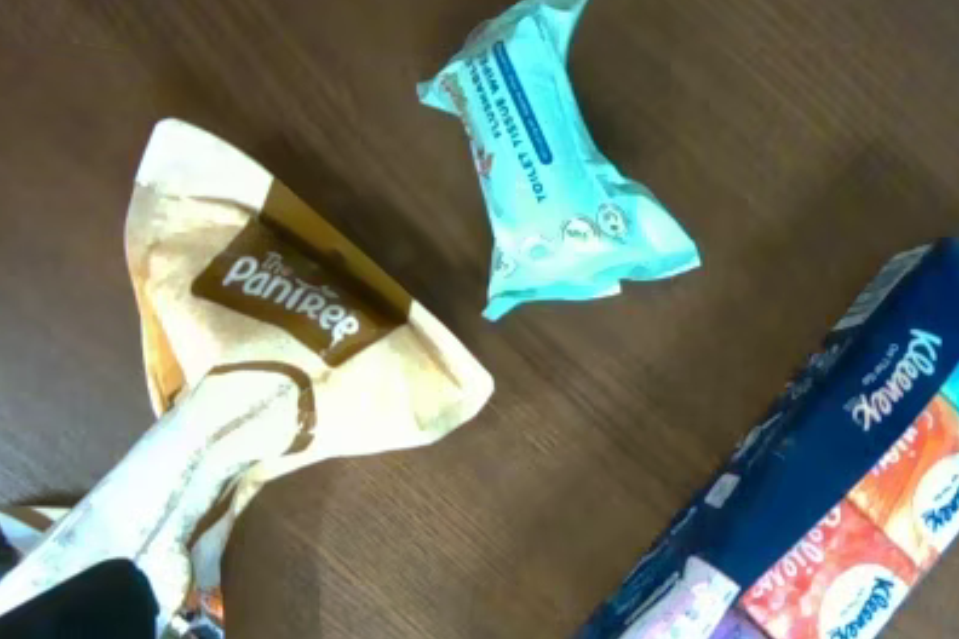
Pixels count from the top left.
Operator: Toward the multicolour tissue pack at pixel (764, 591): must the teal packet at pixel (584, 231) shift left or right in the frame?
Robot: right
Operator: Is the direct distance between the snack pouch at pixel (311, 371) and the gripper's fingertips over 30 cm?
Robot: no
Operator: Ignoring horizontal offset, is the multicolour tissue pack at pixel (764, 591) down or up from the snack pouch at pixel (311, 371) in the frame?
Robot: down
